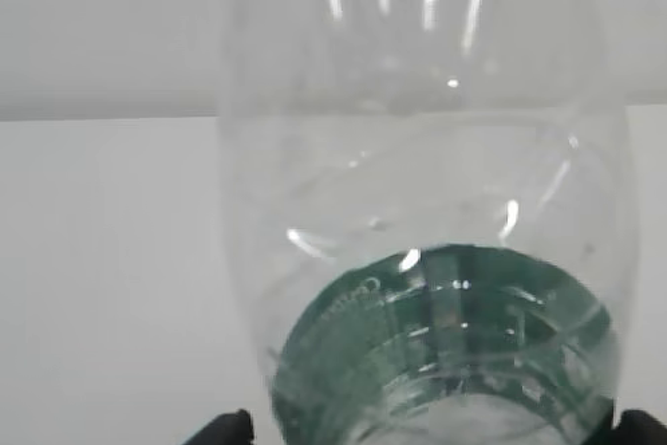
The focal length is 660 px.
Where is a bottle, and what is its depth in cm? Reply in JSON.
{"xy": [430, 195], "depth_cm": 30.6}
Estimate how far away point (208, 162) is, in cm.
35.6
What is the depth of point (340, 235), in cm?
28.6
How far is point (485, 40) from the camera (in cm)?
36.6
